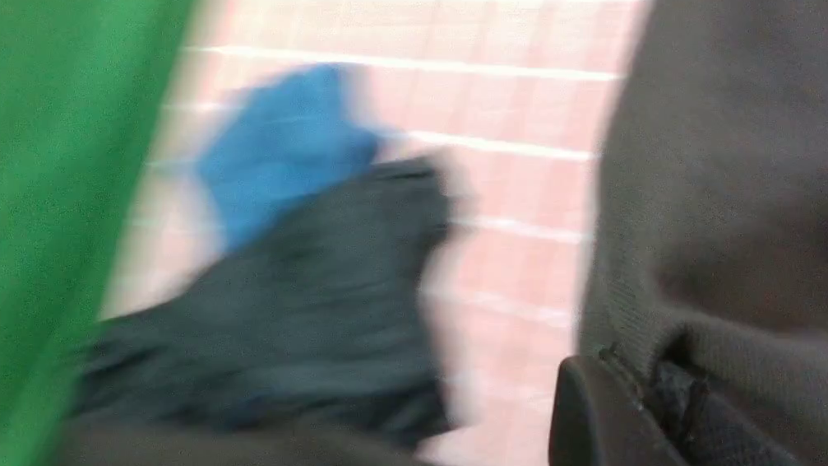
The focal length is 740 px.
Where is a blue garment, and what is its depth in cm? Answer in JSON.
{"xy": [286, 146], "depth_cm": 49.7}
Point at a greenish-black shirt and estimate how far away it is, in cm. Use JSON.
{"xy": [309, 334], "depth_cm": 46.5}
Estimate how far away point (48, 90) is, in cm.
53.7
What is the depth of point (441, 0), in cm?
48.8
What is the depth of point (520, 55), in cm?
45.8
